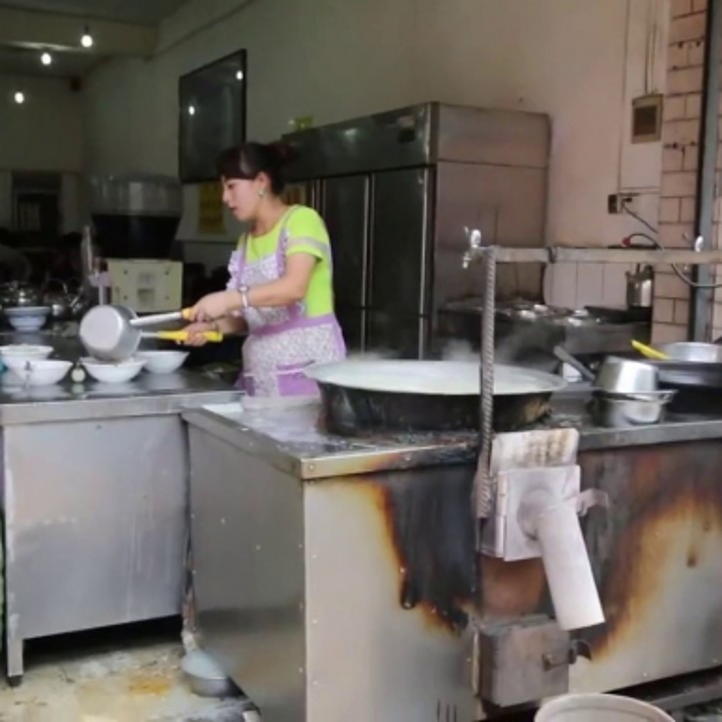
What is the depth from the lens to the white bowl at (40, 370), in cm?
276.8
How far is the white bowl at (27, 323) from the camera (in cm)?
425.4
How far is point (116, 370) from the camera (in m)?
2.803
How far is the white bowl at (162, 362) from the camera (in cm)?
302.9
